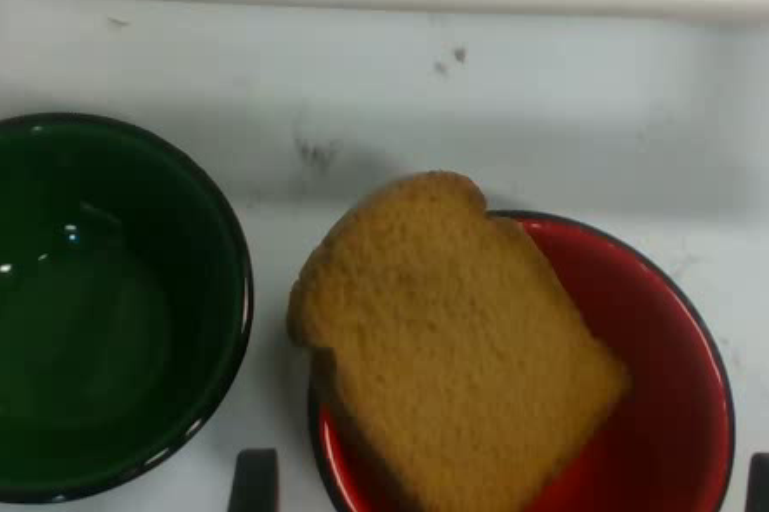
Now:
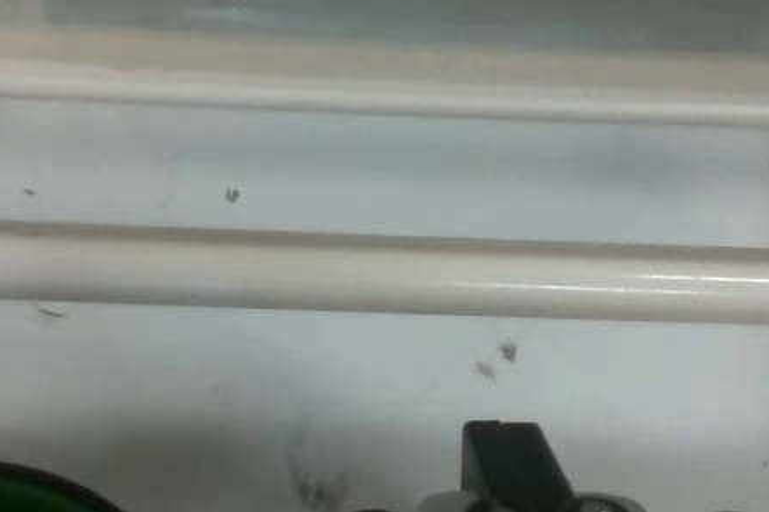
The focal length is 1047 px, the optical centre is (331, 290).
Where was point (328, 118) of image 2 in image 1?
out of view
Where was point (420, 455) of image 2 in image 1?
[389, 128]
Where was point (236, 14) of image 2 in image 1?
out of view
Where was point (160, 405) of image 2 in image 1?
[200, 90]
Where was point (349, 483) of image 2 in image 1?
[336, 147]
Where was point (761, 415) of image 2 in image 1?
[644, 100]
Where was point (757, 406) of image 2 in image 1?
[643, 94]
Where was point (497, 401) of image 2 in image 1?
[448, 90]
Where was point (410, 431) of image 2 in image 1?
[382, 111]
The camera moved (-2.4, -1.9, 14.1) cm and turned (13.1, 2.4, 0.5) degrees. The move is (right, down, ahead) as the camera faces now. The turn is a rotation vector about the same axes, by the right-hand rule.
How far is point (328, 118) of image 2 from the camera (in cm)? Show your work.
In image 1: out of view, so can't triangulate
Depth by eye ≈ 43.1 cm
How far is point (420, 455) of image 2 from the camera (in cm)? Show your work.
In image 1: (389, 128)
Lens distortion: small
With the camera's turn undone = (389, 128) rotated by (-13.1, -2.4, -0.5) degrees = (344, 369)
Shift in y = 369 - 455 = -86 px
Pixels from centre = 369 - 290 = 79 px
Depth = (focal length · move down - pixels from centre · move ahead) / shift = (1047 · (-1.9) - 79 · 14.1) / (-86) = (-1989.3 - 1113.9) / (-86) = -3103.2 / (-86) = 36.1 cm
